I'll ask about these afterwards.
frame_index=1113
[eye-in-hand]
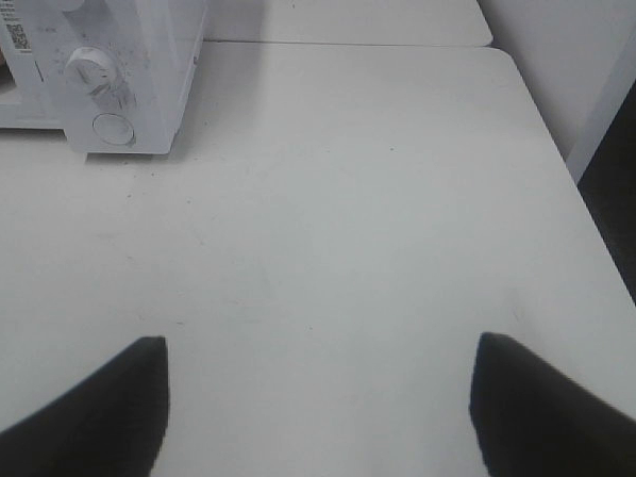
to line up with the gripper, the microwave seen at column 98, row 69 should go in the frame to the right.
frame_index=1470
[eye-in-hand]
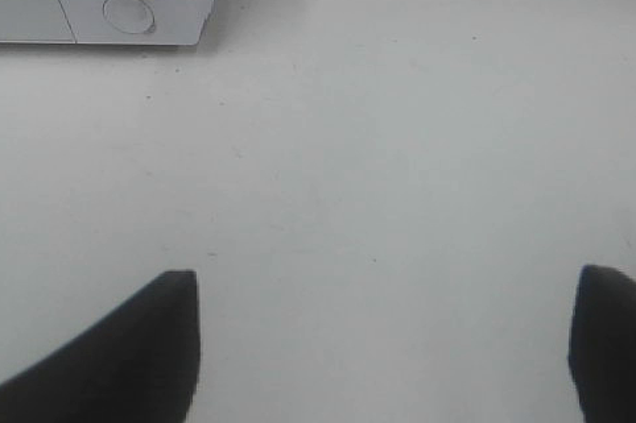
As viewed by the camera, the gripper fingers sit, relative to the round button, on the right.
